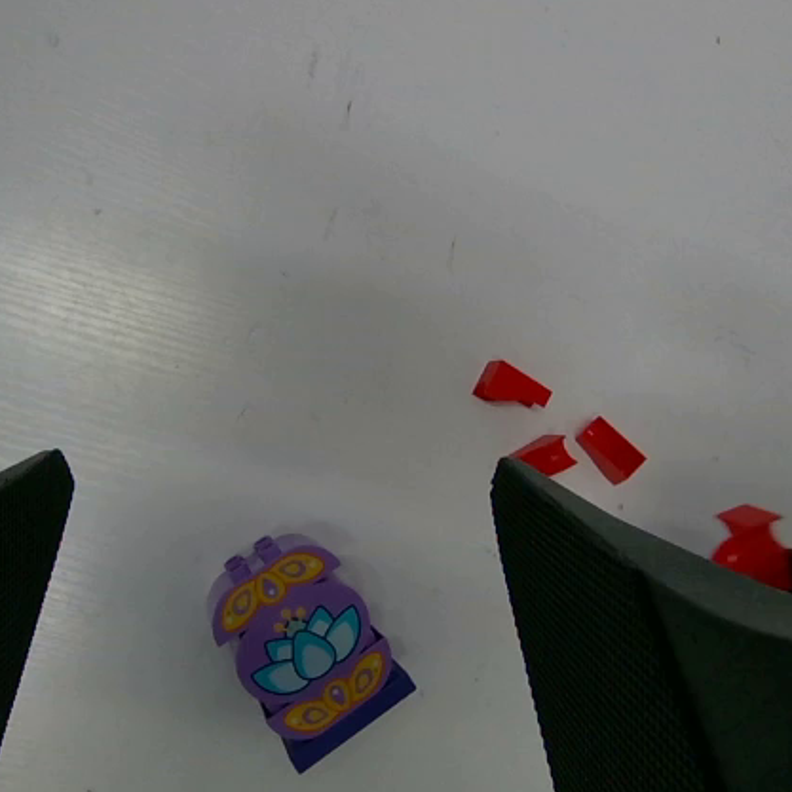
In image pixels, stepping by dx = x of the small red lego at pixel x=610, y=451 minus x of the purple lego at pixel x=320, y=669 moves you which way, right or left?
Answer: Right
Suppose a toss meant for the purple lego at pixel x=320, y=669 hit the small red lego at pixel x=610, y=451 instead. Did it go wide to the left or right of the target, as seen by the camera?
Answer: Right
